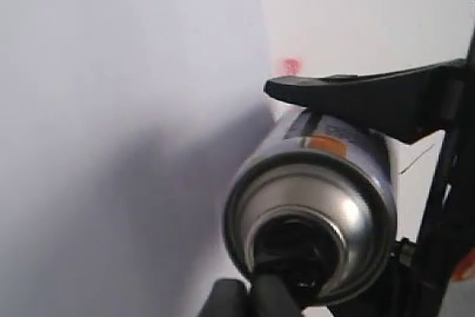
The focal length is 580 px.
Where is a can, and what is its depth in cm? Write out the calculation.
Position in the image: (310, 203)
Edges: (234, 181), (394, 239)
Span in pixels = sqrt((394 - 234)**2 + (239 - 181)**2) = 170 px
Physical span ~ 6.0 cm
Depth = focal length * physical span / span in pixels = 580 * 6.0 / 170 = 20.5 cm
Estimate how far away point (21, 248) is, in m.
0.226
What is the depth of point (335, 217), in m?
0.189
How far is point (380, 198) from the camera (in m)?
0.195
